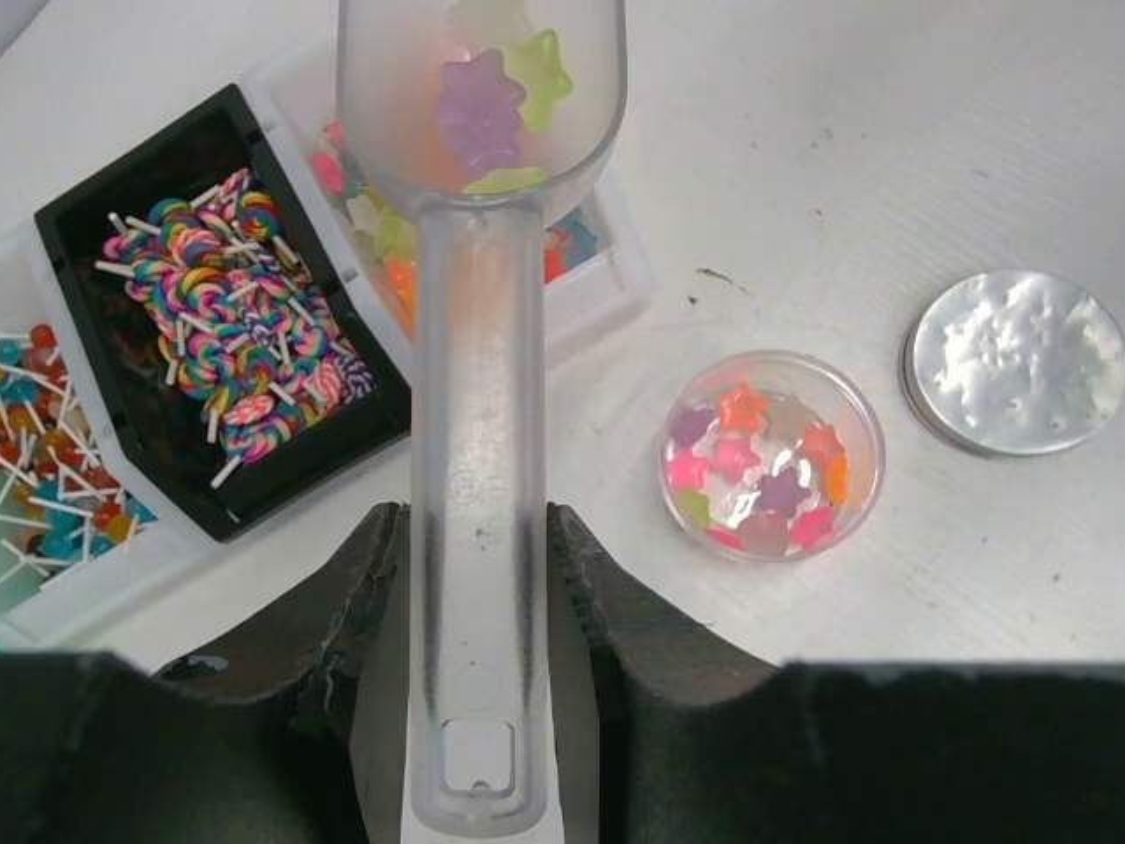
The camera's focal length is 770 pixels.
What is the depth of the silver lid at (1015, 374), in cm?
34.1
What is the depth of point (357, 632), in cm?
8.6
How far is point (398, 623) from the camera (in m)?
0.115
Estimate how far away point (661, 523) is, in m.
0.354
